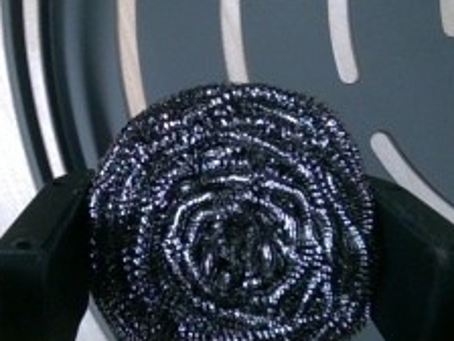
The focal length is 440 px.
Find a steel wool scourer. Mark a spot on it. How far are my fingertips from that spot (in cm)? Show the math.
Where the fingertips would meet: pixel (210, 193), depth ≈ 11.2 cm
Steel wool scourer: pixel (232, 248), depth ≈ 6.6 cm
Forward = object depth − fingertip depth = 6.6 − 11.2 = -4.6 cm
Right of the fingertips ≈ 0.0 cm
Down from the fingertips ≈ 0.5 cm
Straight-line distance = √(forward² + right² + down²) = √((-4.6)² + 0.0² + 0.5²) = 4.6 cm
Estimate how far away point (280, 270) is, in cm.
6.6
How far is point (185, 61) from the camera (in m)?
0.170
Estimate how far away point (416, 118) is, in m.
0.163
